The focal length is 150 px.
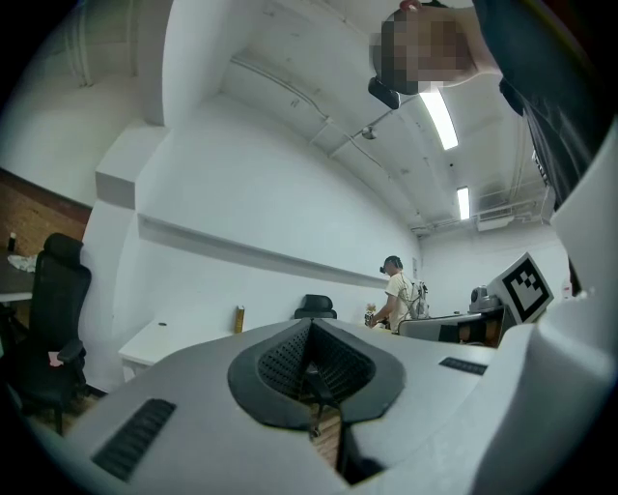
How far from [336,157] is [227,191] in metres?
1.668

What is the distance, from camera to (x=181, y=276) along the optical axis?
87.9 cm

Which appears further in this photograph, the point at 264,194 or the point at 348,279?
the point at 348,279

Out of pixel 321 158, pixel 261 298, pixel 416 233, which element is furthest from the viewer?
pixel 416 233

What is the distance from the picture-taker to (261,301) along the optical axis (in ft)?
4.018

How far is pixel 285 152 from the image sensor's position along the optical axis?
57.55 inches

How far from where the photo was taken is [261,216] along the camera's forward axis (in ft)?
3.945

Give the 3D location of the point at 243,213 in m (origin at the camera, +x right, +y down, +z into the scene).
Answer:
(-0.543, -0.274, 1.115)

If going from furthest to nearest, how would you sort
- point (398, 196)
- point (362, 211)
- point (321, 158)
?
point (398, 196), point (362, 211), point (321, 158)

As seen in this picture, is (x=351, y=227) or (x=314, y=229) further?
(x=351, y=227)

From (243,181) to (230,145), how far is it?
1.344 ft

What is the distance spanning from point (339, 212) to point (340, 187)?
1.352 feet

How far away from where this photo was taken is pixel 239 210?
3.601 feet

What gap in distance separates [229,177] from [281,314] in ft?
4.362

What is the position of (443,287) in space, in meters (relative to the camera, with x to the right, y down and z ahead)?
(3.626, 1.118, 3.064)

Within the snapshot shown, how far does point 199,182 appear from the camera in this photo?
91.9 cm

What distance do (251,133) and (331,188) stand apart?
1.145 meters

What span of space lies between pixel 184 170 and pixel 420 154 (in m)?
2.995

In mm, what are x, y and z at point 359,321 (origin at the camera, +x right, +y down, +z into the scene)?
(733, 1114, 1964)

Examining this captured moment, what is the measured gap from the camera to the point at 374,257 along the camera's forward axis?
85.02 inches

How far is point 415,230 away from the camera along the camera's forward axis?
363.3 cm

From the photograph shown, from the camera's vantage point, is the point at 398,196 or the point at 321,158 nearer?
the point at 321,158

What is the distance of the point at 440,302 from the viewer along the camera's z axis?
301.5cm
